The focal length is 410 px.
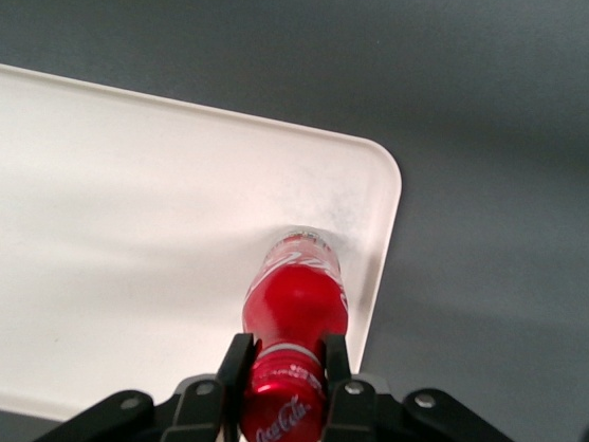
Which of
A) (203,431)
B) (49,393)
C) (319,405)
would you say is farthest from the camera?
(49,393)

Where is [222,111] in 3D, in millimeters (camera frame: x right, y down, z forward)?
(-53, -81, 304)

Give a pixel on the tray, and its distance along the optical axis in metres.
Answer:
(93, 238), 0.322 metres

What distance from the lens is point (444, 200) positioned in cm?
31.2

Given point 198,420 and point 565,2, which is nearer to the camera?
point 198,420

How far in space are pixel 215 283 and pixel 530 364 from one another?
266mm

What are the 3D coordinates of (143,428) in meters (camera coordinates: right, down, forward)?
(-0.038, 0.052, 0.103)

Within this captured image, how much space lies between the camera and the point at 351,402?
0.10 metres

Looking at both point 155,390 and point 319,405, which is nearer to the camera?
point 319,405

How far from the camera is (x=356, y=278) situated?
320 mm

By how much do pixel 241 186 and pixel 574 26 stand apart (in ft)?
0.91

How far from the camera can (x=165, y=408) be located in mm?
107

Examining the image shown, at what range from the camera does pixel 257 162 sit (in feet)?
1.02

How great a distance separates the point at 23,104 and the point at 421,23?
30.3cm

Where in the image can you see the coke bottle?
(295, 301)

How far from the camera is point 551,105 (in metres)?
0.30

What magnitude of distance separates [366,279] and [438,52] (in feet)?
0.59

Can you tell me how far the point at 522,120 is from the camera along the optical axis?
11.88 inches

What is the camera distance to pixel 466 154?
306mm
